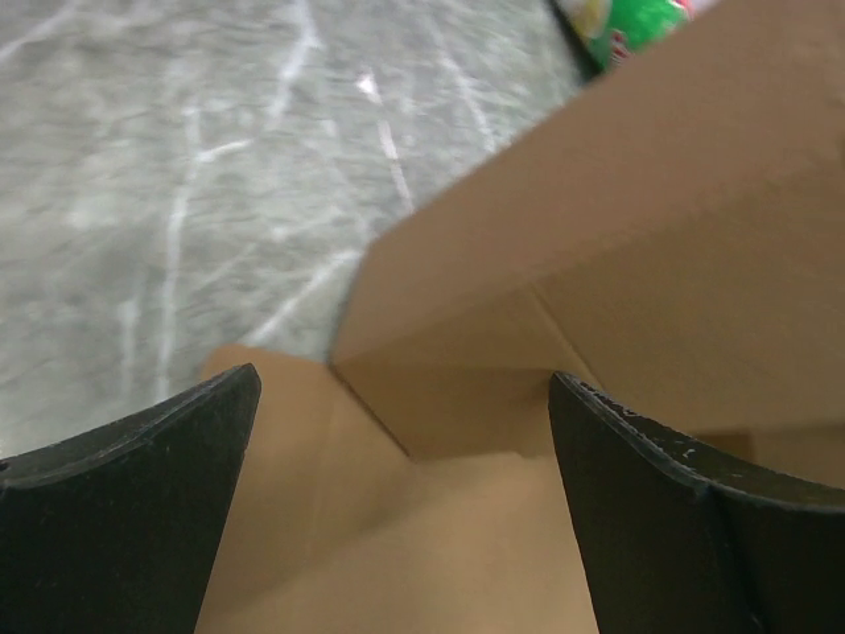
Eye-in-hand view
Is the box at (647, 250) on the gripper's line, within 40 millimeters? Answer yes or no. no
